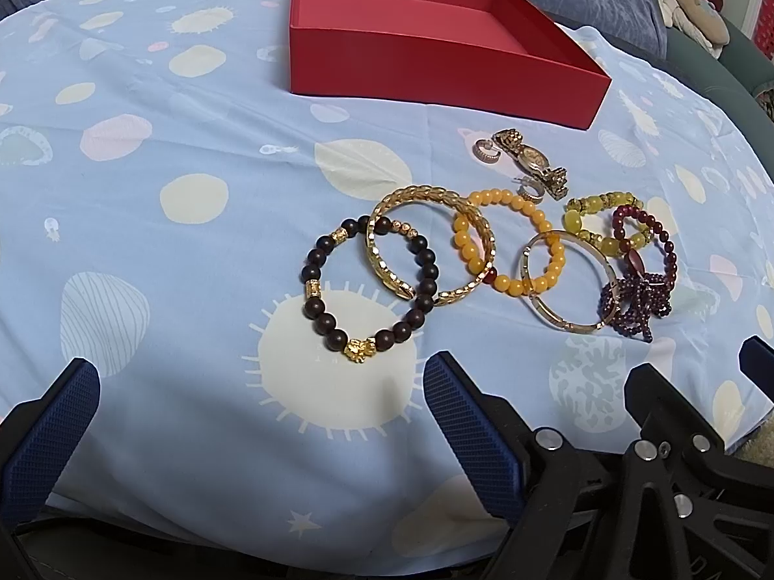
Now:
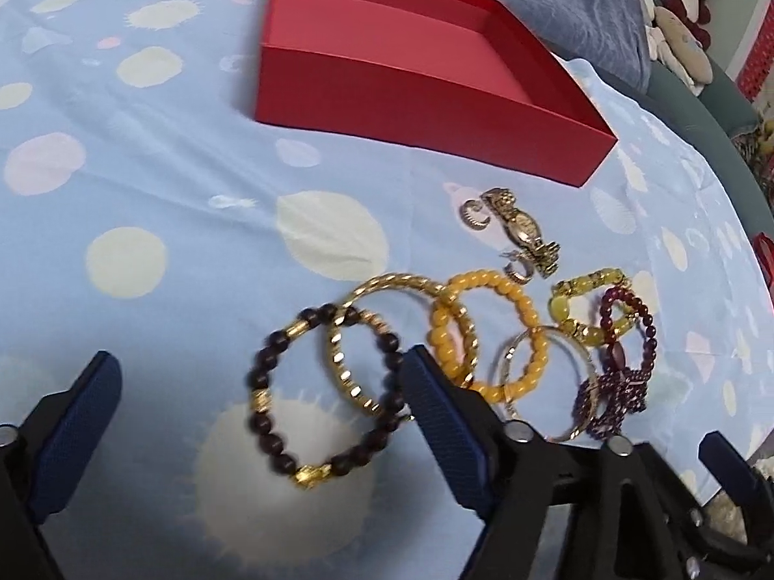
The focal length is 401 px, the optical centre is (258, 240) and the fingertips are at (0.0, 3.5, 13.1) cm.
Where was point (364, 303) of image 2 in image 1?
[394, 215]
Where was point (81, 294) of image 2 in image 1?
[157, 224]
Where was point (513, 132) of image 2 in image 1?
[517, 83]
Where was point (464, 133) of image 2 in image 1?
[473, 89]
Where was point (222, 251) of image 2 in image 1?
[273, 184]
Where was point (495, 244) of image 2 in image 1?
[507, 173]
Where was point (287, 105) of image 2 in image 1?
[317, 76]
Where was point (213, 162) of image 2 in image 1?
[260, 122]
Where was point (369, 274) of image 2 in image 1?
[395, 188]
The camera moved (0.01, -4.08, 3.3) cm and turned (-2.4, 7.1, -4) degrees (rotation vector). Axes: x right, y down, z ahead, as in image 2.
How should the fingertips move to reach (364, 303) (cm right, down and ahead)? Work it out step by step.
Same point in image 1: (394, 215)
Lens distortion: small
Without the rotation = (394, 215) rotated by (2.4, -7.1, 4) degrees = (343, 207)
Disparity in y = 207 − 303 = -96 px
Pixels from centre = 207 − 240 = -33 px
Depth = (focal length × move down − pixels from centre × move ahead) ÷ disparity = (401 × (-4.08) − (-33) × 3.3) ÷ (-96) = (-1636.08 − (-108.9)) ÷ (-96) = -1527.18 ÷ (-96) = 15.9 cm
Right of the camera ≈ 4.4 cm
Down from the camera ≈ 2.6 cm
Offset = (right, down, depth) − fingertips = (4.4, 2.6, 15.9) − (0.0, 3.5, 13.1) = (4.4, -0.9, 2.8) cm
Between the fingers? no
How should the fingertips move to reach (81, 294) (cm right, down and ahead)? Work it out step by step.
Same point in image 1: (157, 224)
Lens distortion: small
Without the rotation = (157, 224) rotated by (2.4, -7.1, 4) degrees = (104, 197)
Disparity in y = 197 − 294 = -97 px
Pixels from centre = 197 − 240 = -43 px
Depth = (focal length × move down − pixels from centre × move ahead) ÷ disparity = (401 × (-4.08) − (-43) × 3.3) ÷ (-97) = (-1636.08 − (-141.9)) ÷ (-97) = -1494.18 ÷ (-97) = 15.4 cm
Right of the camera ≈ -7.4 cm
Down from the camera ≈ 2.2 cm
Offset = (right, down, depth) − fingertips = (-7.4, 2.2, 15.4) − (0.0, 3.5, 13.1) = (-7.4, -1.3, 2.3) cm
Between the fingers? no
